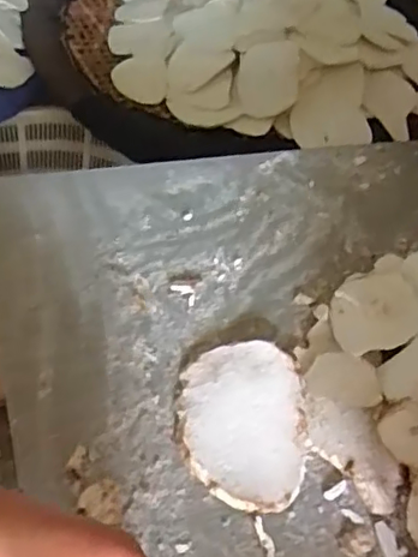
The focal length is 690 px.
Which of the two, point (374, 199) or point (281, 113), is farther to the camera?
point (281, 113)

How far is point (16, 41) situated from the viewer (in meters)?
1.203

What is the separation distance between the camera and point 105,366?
1.551 ft

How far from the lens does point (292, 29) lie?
1.224m

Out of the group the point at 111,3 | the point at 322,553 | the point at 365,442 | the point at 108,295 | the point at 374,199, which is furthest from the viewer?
the point at 111,3

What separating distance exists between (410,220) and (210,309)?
217 millimetres

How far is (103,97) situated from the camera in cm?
113.0

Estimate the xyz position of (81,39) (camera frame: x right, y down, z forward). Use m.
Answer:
(-0.238, -0.446, 1.252)

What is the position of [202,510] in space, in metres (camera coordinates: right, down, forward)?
(-0.004, 0.135, 0.418)

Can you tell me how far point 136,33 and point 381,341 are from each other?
94.7 centimetres

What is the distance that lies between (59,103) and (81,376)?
76.1 centimetres

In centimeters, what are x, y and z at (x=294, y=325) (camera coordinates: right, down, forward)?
(6.4, 3.5, 52.0)

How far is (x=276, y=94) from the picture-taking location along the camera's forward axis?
1.118 m

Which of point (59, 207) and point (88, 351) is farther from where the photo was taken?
point (59, 207)

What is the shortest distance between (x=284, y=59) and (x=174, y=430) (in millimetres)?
827

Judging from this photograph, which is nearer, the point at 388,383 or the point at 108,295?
the point at 388,383

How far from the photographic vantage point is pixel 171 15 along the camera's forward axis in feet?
4.132

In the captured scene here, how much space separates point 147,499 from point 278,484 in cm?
7.8

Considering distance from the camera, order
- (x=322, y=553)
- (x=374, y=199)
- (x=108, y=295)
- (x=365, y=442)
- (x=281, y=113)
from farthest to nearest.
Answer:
(x=281, y=113) → (x=374, y=199) → (x=108, y=295) → (x=365, y=442) → (x=322, y=553)

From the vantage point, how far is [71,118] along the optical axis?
114.0cm

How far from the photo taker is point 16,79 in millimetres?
1145

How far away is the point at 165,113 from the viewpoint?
3.748 ft

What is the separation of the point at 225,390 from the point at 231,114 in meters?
0.738
